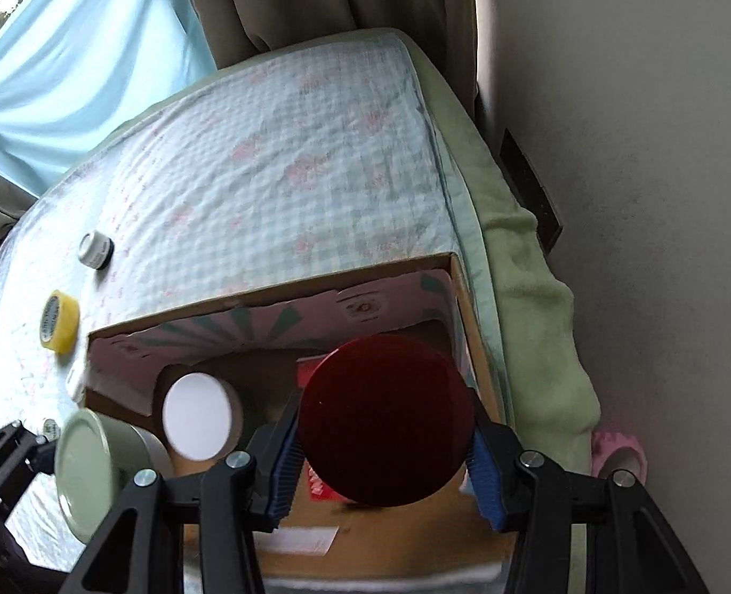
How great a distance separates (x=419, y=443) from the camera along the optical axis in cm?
8.5

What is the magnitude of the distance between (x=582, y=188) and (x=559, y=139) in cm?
9.0

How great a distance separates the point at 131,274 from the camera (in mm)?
341

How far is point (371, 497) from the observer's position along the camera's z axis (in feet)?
0.272

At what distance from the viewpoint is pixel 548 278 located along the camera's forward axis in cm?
26.0

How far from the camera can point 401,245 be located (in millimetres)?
277

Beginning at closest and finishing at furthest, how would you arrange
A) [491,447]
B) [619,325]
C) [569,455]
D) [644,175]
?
[491,447] → [569,455] → [644,175] → [619,325]

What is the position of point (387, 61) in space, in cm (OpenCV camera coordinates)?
(2.8, -34.5, 38.9)

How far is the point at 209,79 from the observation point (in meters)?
0.480

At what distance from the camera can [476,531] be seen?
13.3 cm

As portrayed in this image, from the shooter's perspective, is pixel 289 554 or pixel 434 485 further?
pixel 289 554

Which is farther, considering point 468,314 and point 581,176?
point 581,176

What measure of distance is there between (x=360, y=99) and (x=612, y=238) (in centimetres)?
35.7

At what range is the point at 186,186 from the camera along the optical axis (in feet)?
1.213

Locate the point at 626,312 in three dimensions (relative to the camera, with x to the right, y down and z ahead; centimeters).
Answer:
(30.4, 1.4, 29.3)

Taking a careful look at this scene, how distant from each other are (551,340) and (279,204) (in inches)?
11.41

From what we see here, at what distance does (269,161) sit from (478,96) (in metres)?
0.551

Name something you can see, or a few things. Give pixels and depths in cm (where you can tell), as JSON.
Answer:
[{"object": "wall", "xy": [648, 162]}, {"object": "pink roll", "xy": [619, 456], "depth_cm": 24.9}, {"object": "white-lidded jar", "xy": [199, 416], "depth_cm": 20.6}, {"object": "checked bedspread", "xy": [275, 162], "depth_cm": 34.7}, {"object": "dark red round can", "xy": [385, 421], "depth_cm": 8.7}, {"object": "green container", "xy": [88, 477]}]
